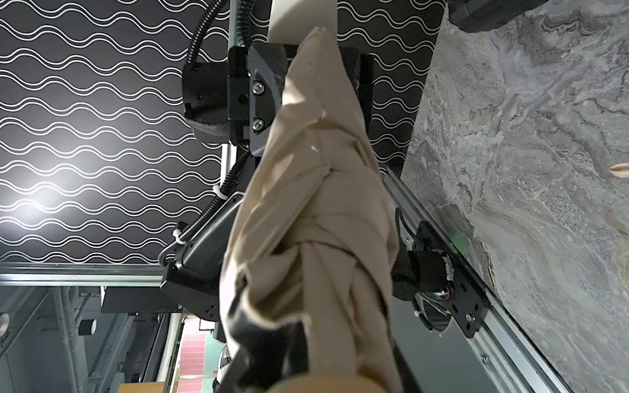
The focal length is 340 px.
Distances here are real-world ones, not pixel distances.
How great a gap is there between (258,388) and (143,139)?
715mm

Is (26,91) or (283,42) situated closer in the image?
(283,42)

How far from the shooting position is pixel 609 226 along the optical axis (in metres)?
0.331

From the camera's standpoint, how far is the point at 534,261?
41.8 centimetres

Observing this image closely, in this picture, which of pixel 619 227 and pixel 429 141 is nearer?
pixel 619 227

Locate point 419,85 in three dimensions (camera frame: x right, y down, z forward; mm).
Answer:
(237, -237, 740)

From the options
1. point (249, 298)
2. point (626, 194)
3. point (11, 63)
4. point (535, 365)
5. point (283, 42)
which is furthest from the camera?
point (11, 63)

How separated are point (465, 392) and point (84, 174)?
787mm

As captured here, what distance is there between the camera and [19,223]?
2.376ft

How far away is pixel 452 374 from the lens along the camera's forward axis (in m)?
0.565

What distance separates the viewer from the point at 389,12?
2.159 feet

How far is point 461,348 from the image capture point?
0.545 m

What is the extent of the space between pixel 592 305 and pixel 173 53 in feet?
2.334

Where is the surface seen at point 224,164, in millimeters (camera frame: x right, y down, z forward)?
(-192, -68, 721)

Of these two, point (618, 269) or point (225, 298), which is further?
point (618, 269)

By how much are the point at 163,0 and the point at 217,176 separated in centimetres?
33.7

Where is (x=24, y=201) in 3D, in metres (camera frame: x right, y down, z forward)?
(-0.594, 0.006, 0.705)

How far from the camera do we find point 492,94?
48.5cm

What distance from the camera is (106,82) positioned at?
62.6cm

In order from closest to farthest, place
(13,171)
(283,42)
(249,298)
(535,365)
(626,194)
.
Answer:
1. (249,298)
2. (283,42)
3. (626,194)
4. (535,365)
5. (13,171)

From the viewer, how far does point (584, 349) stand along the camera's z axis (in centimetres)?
35.9

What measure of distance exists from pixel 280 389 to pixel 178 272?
0.422 meters

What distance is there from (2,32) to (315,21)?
2.147 ft
